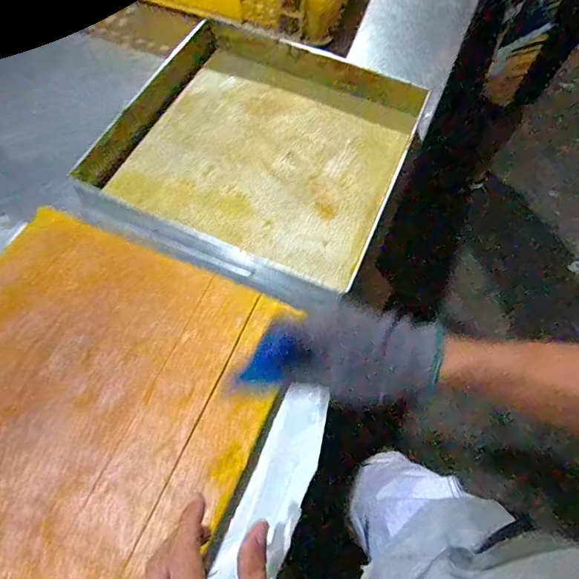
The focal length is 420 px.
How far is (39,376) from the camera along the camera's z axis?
1.755 feet

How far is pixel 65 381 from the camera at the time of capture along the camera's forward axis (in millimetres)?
533

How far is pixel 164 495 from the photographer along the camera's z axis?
0.476 m

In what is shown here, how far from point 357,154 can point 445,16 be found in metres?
0.569

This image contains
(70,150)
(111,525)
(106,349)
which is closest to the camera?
(111,525)

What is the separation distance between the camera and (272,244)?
0.673 metres

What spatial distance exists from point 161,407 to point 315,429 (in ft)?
0.638

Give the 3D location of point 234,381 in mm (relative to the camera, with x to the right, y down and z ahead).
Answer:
(-71, 118, 541)

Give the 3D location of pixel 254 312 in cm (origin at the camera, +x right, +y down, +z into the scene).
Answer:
(-4.7, 3.2, 57.5)

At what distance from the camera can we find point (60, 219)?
24.85 inches

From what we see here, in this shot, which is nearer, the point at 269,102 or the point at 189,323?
the point at 189,323

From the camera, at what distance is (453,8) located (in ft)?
3.385

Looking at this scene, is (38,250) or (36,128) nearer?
(38,250)

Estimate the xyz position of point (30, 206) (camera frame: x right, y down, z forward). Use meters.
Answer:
(-0.431, -0.137, 0.702)

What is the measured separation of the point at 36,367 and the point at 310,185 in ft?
1.602

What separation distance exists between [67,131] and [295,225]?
465 mm

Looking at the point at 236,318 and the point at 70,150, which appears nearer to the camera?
the point at 236,318

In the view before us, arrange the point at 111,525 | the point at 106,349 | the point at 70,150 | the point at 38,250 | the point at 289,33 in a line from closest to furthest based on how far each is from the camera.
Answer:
the point at 111,525 < the point at 106,349 < the point at 38,250 < the point at 70,150 < the point at 289,33

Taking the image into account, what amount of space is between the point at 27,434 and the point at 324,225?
497mm

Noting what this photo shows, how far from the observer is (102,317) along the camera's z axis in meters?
0.573

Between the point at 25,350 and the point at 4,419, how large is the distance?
0.087 m

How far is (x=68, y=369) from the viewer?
0.540 metres

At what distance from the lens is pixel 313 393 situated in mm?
551
